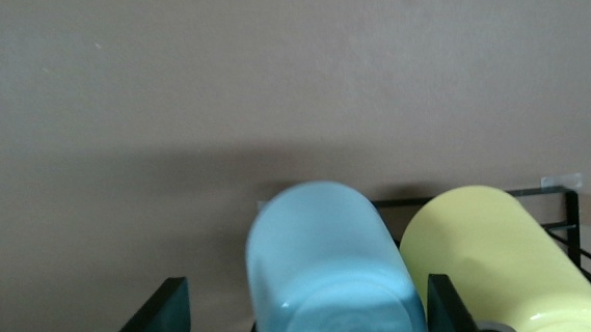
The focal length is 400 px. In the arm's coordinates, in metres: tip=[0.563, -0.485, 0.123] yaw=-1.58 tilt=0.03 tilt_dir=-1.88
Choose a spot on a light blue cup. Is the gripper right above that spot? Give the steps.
Light blue cup: at (338, 307)
Spot straight below the gripper: (310, 283)
Gap right in the picture ≈ 0.010 m
Gap up in the picture ≈ 0.002 m
Picture right, in the arm's axes = (cos(yaw), sin(yaw)) = (cos(-1.58), sin(-1.58)) = (-0.009, -1.000)
Picture up, in the arm's axes = (-sin(yaw), cos(yaw)) = (1.000, -0.009)
Move = gap right × picture right + gap up × picture up = 0.010 × (-0.009, -1.000) + 0.002 × (1.000, -0.009) = (0.002, -0.010) m
Target = tip + move = (0.563, -0.485) + (0.002, -0.010) = (0.565, -0.495) m
Length of the move = √(0.002² + (-0.010)²) = 0.010 m
Lined up (within 0.02 m)? 0.010 < 0.02, so yes
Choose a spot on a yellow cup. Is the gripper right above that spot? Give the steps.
Yellow cup: at (474, 234)
Spot straight below the gripper: (310, 283)
Gap right in the picture ≈ 0.070 m
Gap up in the picture ≈ 0.017 m
Picture right, in the arm's axes = (cos(yaw), sin(yaw)) = (cos(-1.58), sin(-1.58)) = (-0.009, -1.000)
Picture up, in the arm's axes = (-sin(yaw), cos(yaw)) = (1.000, -0.009)
Move = gap right × picture right + gap up × picture up = 0.070 × (-0.009, -1.000) + 0.017 × (1.000, -0.009) = (0.016, -0.070) m
Target = tip + move = (0.563, -0.485) + (0.016, -0.070) = (0.579, -0.555) m
Length of the move = √(0.016² + (-0.070)²) = 0.072 m
Lined up (within 0.02 m)? 0.072 ≥ 0.02, so no
